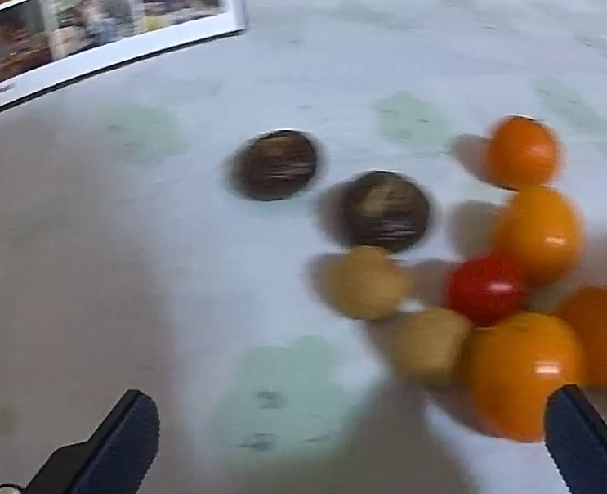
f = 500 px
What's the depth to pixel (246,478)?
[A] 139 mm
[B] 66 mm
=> A
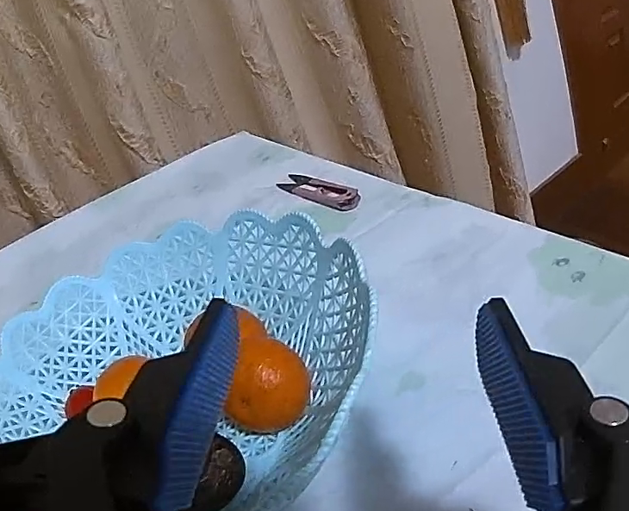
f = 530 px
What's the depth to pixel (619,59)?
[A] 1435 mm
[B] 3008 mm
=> A
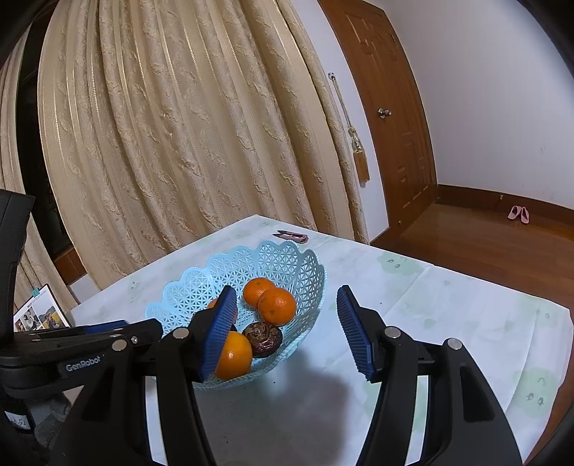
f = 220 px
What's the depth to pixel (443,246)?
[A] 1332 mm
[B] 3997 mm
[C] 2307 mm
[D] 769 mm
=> A
